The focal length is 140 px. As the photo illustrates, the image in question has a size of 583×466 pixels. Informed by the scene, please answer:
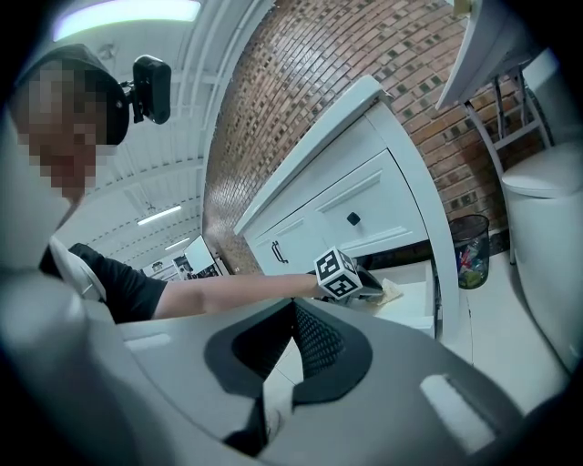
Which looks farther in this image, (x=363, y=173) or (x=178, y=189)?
(x=178, y=189)

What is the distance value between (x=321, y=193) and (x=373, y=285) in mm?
298

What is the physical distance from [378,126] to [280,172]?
30.0cm

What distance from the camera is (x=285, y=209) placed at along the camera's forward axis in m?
0.526

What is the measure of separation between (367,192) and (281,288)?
0.295 metres

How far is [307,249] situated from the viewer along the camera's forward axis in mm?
524

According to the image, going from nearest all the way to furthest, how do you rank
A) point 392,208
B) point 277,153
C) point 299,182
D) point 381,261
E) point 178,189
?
1. point 392,208
2. point 299,182
3. point 381,261
4. point 277,153
5. point 178,189

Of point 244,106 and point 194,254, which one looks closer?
point 244,106

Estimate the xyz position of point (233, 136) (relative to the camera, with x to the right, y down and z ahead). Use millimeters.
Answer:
(-683, -1089, 1337)

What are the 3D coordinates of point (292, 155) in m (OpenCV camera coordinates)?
(0.000, -0.217, 0.363)

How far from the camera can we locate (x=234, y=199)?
1.870 meters

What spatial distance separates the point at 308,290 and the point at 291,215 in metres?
0.298

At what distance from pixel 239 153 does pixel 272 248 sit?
1.283 meters

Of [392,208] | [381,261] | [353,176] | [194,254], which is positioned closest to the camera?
[392,208]

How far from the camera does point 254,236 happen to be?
80.1cm

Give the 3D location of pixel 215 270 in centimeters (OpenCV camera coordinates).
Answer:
(-215.5, 110.8, 346.4)

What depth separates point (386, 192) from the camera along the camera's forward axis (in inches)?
10.52

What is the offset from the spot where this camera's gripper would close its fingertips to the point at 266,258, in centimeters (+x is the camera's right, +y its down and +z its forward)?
(-15.2, 11.6, 70.6)

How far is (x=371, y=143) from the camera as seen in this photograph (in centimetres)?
24.6

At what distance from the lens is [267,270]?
2.859 feet

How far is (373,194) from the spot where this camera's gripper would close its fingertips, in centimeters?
30.2

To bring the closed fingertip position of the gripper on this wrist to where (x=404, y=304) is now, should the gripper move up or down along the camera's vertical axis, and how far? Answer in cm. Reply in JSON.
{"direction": "down", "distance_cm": 13.1}

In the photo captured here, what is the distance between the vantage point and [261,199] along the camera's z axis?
54.6 centimetres

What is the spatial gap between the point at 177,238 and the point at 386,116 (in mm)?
5594

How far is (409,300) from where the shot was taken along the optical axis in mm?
262

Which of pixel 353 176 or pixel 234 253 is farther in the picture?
pixel 234 253

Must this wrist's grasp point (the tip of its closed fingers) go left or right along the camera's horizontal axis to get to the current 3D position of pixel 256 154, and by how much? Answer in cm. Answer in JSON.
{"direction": "left", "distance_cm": 33.7}
